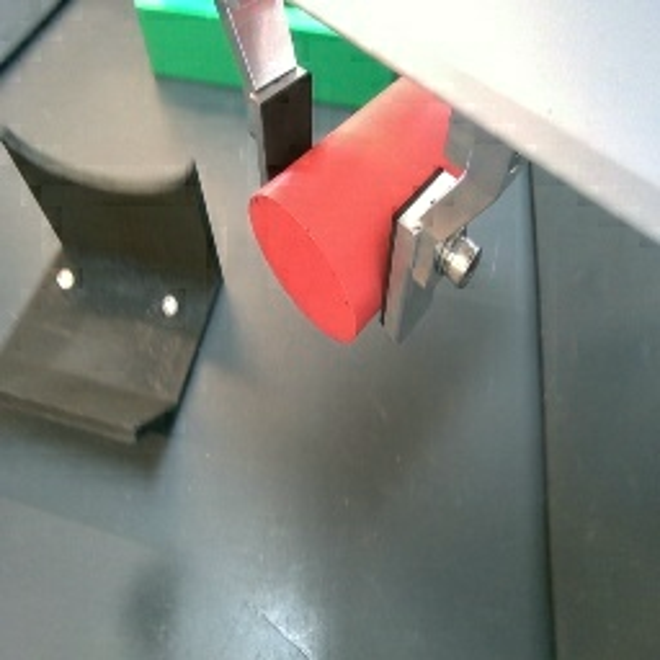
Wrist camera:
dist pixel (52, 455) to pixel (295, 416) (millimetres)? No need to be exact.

Approximately 139 mm

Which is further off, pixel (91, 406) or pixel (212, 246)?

Pixel (212, 246)

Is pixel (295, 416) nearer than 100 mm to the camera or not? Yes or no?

No

